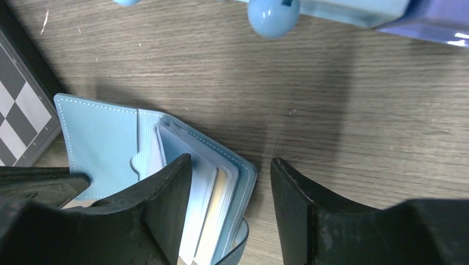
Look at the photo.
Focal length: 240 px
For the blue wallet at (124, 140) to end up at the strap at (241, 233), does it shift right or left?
right

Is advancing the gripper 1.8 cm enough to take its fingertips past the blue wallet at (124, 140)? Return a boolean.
false

